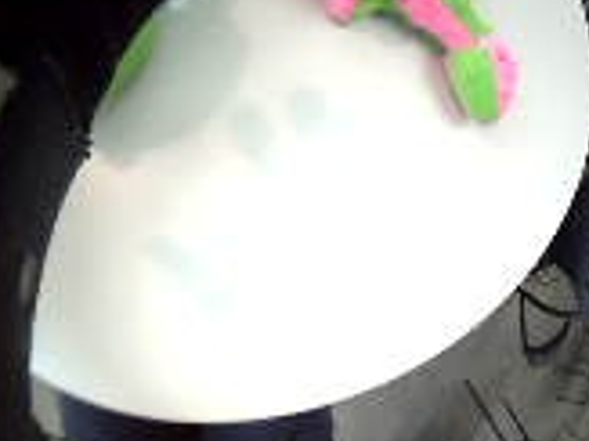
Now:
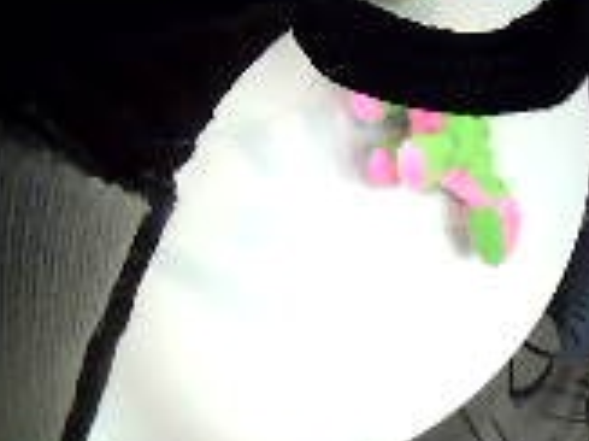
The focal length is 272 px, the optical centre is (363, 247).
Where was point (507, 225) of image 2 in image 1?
[501, 73]
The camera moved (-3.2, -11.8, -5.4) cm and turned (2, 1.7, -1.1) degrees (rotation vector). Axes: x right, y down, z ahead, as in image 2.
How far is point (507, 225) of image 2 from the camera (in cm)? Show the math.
Same point in image 1: (501, 73)
Lens distortion: too large to triangulate
Depth by eye: about 24.5 cm
